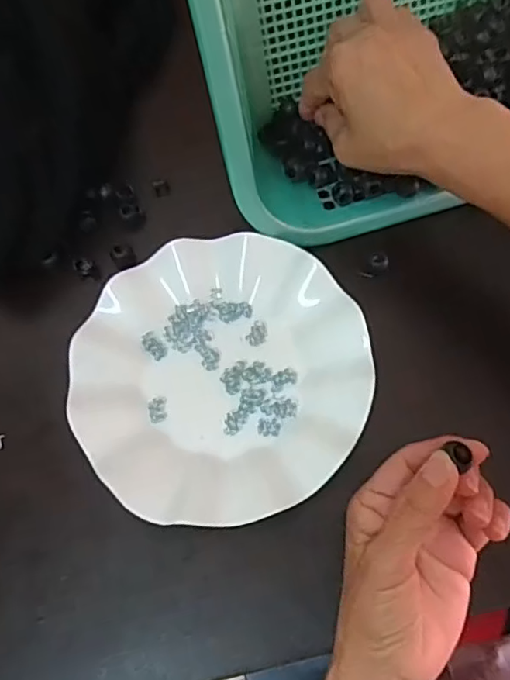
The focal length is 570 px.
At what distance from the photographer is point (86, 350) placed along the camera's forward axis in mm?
372

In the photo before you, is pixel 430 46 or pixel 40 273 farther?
pixel 40 273

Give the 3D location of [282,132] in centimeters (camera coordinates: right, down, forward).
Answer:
(2.0, -15.3, 42.3)

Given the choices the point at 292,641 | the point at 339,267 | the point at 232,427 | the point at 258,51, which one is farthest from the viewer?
the point at 339,267

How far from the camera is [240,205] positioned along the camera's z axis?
37.2cm

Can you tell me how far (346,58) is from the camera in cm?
33.6

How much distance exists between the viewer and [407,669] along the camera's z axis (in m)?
0.278

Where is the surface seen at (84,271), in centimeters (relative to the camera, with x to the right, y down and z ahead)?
(-12.1, -4.8, 41.2)

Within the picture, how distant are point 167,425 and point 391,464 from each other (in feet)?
0.465

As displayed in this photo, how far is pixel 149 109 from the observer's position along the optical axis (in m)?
0.495

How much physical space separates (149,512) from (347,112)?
26.2 cm

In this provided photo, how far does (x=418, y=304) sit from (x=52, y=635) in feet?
1.097

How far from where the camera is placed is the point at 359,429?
338mm

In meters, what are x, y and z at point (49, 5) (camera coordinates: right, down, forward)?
(-0.149, -0.244, 0.424)

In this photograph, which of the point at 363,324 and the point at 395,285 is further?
the point at 395,285

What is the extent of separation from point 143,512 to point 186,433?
0.057 meters

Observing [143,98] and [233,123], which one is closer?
[233,123]

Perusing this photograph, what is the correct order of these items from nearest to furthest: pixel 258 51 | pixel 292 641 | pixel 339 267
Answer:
pixel 292 641
pixel 258 51
pixel 339 267

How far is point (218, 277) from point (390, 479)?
177mm

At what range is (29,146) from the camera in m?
0.405

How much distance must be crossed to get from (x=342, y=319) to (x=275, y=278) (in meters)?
0.055

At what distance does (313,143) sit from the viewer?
41.9 cm

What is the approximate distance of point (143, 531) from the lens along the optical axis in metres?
0.340
